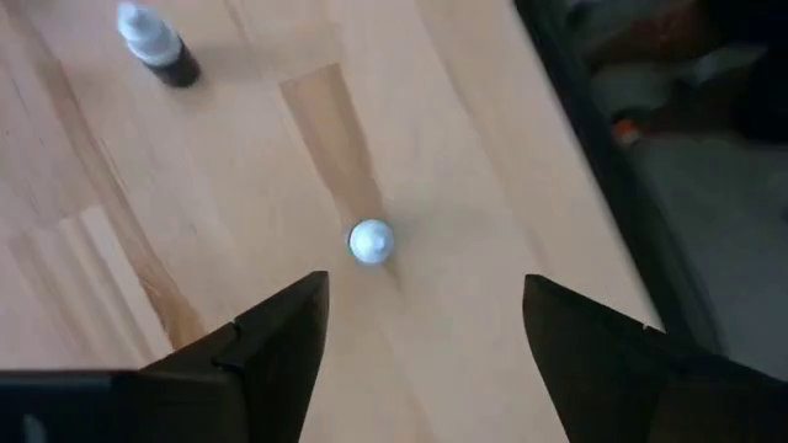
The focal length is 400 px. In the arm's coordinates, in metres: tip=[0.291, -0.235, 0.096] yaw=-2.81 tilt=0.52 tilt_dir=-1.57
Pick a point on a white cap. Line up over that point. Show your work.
White cap: pixel (371, 241)
Going straight down, the gripper lands at: (386, 289)
Offset right in the image ≈ -0.012 m
Offset up in the image ≈ 0.019 m
Image right, in the arm's axes = (cos(yaw), sin(yaw)) = (cos(-2.81), sin(-2.81)) = (-0.946, -0.326)
Image up, in the arm's axes = (-sin(yaw), cos(yaw)) = (0.326, -0.946)
Move = offset right × image right + offset up × image up = -0.012 × (-0.946, -0.326) + 0.019 × (0.326, -0.946) = (0.018, -0.014) m
Goal = tip + move = (0.291, -0.235) + (0.018, -0.014) = (0.309, -0.249) m
Distance to move = √(0.018² + (-0.014)²) = 0.023 m
Lined up to begin with (within 0.02 m)? 0.023 ≥ 0.02, so no
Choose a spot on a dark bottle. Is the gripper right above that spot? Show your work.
Dark bottle: pixel (158, 48)
Going straight down, the gripper lands at: (386, 289)
Offset right in the image ≈ -0.094 m
Offset up in the image ≈ 0.090 m
Image right, in the arm's axes = (cos(yaw), sin(yaw)) = (cos(-2.81), sin(-2.81)) = (-0.946, -0.326)
Image up, in the arm's axes = (-sin(yaw), cos(yaw)) = (0.326, -0.946)
Move = offset right × image right + offset up × image up = -0.094 × (-0.946, -0.326) + 0.090 × (0.326, -0.946) = (0.118, -0.054) m
Goal = tip + move = (0.291, -0.235) + (0.118, -0.054) = (0.409, -0.289) m
Distance to move = √(0.118² + (-0.054)²) = 0.130 m
Lined up (within 0.02 m)? 0.130 ≥ 0.02, so no
